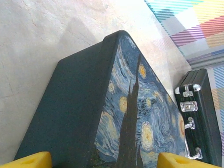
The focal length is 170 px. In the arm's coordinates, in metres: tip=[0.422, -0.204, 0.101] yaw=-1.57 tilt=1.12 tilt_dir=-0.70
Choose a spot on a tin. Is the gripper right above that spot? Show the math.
Tin: at (141, 123)
Going straight down, the gripper lands at: (103, 162)
Gap right in the picture ≈ 0.046 m
Gap up in the picture ≈ 0.027 m
Picture right, in the arm's axes = (cos(yaw), sin(yaw)) = (cos(-1.57), sin(-1.57)) = (0.001, -1.000)
Picture up, in the arm's axes = (-sin(yaw), cos(yaw)) = (1.000, 0.001)
Move = gap right · picture right + gap up · picture up = 0.046 · (0.001, -1.000) + 0.027 · (1.000, 0.001) = (0.027, -0.046) m
New position = tip + move = (0.422, -0.204) + (0.027, -0.046) = (0.449, -0.250) m
Length of the move = √(0.027² + (-0.046)²) = 0.053 m
Lined up (within 0.02 m)? 0.053 ≥ 0.02, so no
